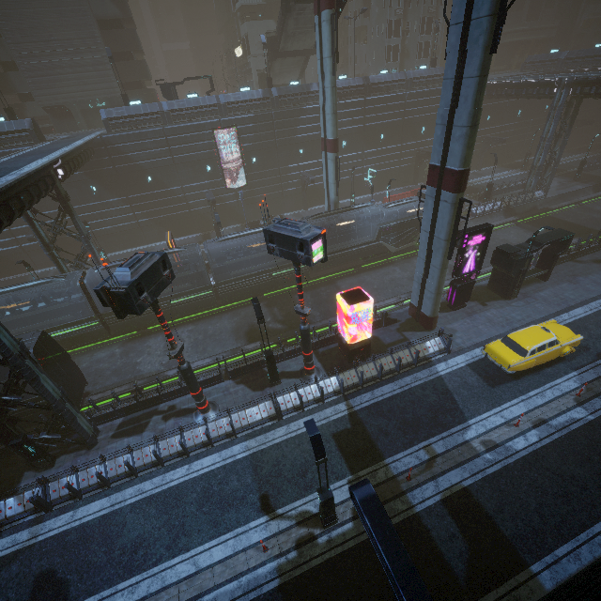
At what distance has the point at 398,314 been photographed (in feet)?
71.8

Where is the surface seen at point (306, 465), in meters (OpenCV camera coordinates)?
(0.28, 7.63, 13.91)

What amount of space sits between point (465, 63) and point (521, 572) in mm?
19489

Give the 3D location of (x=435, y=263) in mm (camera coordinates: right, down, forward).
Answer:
(7897, -2174, 17609)

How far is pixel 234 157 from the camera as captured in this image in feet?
117

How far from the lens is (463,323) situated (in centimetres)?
2042

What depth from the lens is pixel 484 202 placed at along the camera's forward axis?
36.6 m

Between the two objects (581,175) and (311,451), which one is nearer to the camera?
(311,451)

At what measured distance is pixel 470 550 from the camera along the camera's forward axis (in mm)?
10906

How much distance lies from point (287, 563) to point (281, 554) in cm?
39

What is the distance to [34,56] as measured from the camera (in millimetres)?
33188

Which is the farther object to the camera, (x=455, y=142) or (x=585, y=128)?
(x=585, y=128)

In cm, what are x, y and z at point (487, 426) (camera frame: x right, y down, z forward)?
(906, 611, 1454)

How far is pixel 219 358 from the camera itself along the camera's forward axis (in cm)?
2058

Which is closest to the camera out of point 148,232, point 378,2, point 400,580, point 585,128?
point 400,580

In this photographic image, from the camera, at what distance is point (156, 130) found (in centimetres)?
3142

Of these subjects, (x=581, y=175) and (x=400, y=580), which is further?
(x=581, y=175)

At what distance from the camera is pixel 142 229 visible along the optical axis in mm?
36125

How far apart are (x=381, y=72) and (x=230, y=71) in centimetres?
3980

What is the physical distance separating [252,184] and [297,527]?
35.4 metres

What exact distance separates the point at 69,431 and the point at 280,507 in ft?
40.4

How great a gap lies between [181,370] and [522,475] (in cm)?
1565

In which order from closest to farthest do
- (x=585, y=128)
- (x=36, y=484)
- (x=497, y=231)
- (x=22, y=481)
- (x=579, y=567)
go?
1. (x=579, y=567)
2. (x=36, y=484)
3. (x=22, y=481)
4. (x=497, y=231)
5. (x=585, y=128)
